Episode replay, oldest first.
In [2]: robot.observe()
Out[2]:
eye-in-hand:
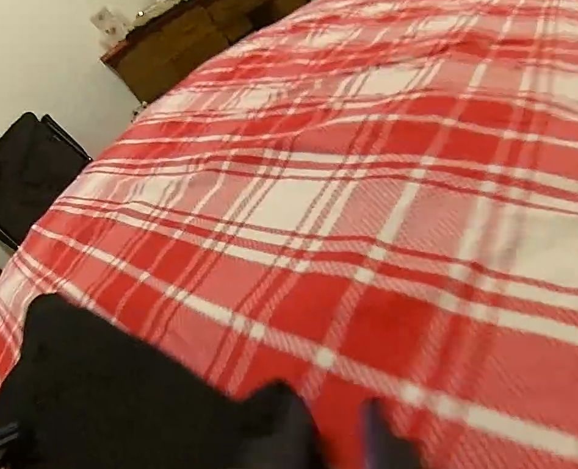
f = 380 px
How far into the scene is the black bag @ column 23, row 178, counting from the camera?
1.539 metres

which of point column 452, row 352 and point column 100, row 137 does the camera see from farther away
Point column 100, row 137

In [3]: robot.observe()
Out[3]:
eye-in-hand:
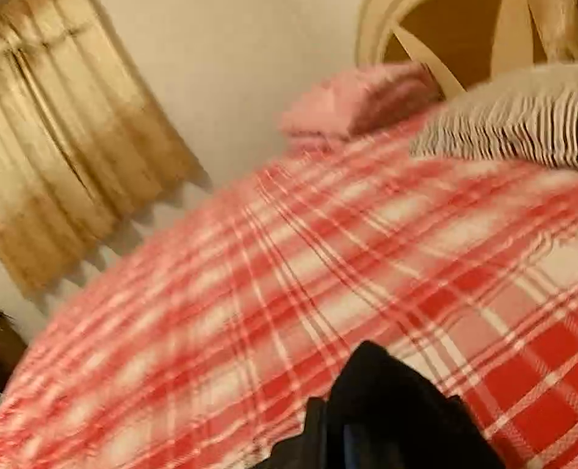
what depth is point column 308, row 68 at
2.301 metres

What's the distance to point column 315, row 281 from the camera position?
0.515 metres

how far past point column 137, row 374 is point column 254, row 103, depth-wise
1.762 metres

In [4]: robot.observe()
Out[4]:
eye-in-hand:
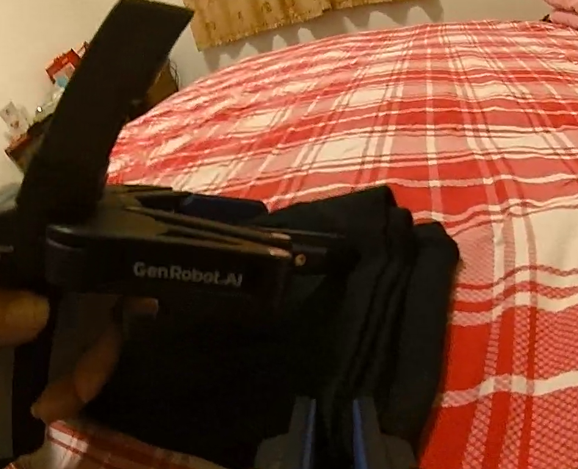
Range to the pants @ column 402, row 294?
0.161 metres

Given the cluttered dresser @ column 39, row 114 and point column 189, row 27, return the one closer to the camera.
The cluttered dresser @ column 39, row 114

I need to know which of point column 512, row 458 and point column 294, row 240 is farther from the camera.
Point column 294, row 240

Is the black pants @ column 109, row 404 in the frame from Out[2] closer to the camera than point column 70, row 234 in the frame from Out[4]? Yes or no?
No

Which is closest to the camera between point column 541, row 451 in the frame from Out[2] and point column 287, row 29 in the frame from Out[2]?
Point column 541, row 451 in the frame from Out[2]

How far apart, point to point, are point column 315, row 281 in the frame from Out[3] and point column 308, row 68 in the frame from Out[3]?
2.135 metres

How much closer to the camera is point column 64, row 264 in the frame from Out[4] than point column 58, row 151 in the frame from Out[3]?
1.944 metres

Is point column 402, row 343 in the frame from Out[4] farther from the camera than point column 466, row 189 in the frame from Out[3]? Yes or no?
No

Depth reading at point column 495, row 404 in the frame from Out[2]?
0.104 metres

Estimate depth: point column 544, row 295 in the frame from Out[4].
0.135 metres

